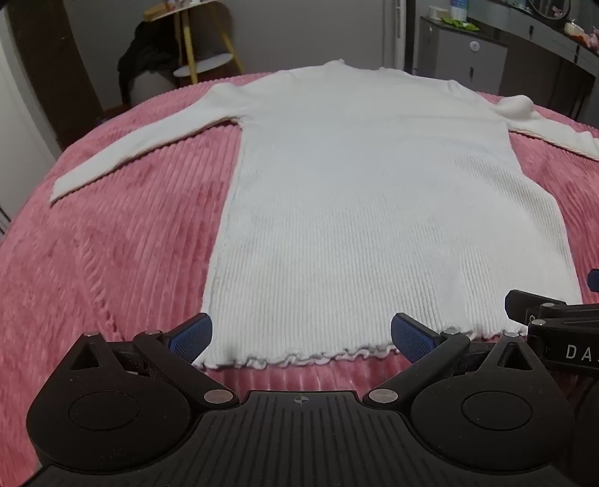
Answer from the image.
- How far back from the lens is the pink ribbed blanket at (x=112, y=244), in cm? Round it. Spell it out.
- twenty-eight centimetres
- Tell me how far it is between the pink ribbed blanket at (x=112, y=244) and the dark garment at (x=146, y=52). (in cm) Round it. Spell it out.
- one hundred sixty-five centimetres
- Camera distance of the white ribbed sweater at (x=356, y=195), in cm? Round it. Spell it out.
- twenty-seven centimetres
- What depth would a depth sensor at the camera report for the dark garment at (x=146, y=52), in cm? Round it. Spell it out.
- one hundred nineteen centimetres
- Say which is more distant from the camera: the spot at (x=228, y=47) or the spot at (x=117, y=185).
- the spot at (x=228, y=47)
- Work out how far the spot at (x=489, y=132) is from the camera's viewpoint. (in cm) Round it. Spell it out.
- thirty-one centimetres
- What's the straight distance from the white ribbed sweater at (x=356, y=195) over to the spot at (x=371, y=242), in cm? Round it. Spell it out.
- six centimetres
